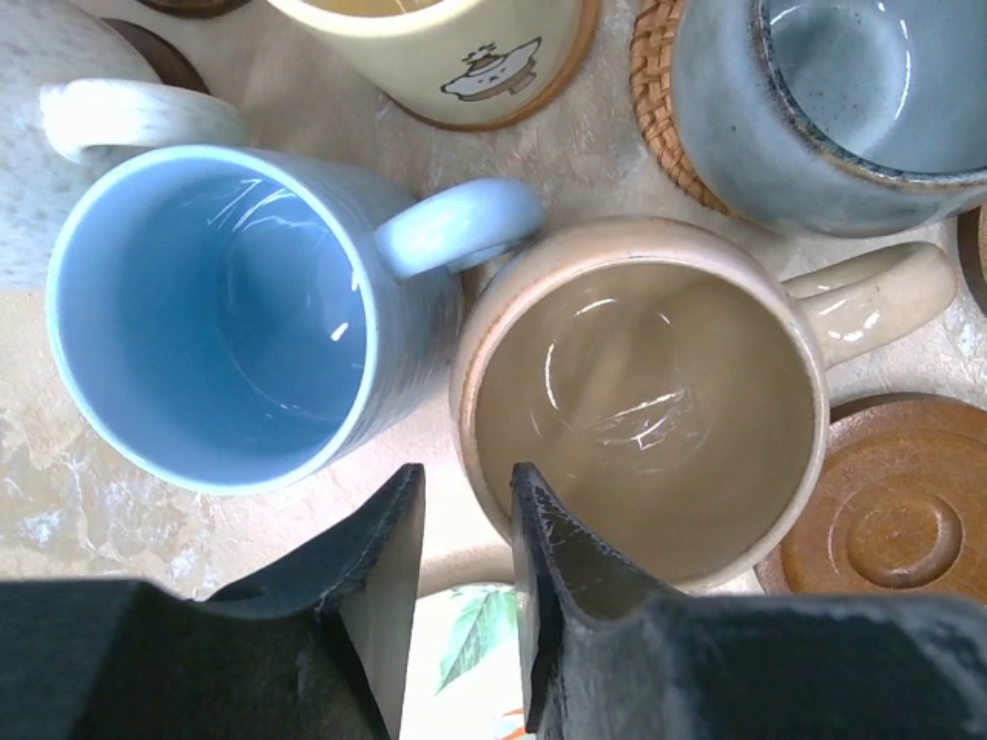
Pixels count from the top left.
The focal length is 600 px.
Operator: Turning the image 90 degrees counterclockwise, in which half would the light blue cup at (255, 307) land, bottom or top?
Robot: Bottom
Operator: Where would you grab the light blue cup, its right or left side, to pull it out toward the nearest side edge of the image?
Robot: Left
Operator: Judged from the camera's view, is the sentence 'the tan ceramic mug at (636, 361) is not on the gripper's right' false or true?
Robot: False
